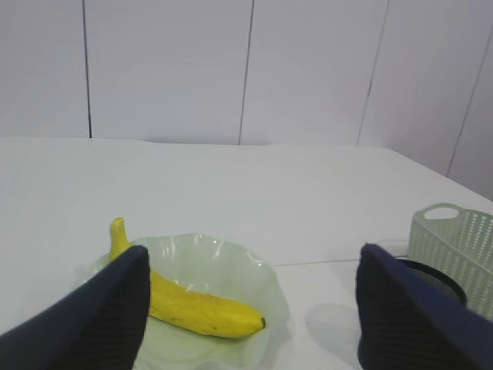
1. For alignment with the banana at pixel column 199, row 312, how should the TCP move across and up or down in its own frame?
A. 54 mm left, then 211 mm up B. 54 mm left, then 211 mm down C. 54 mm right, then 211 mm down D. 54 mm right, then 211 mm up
B
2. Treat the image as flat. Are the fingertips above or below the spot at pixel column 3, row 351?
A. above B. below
A
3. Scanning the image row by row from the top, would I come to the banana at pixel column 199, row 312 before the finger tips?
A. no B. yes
A
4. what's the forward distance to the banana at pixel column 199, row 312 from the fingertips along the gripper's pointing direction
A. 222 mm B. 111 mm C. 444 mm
A
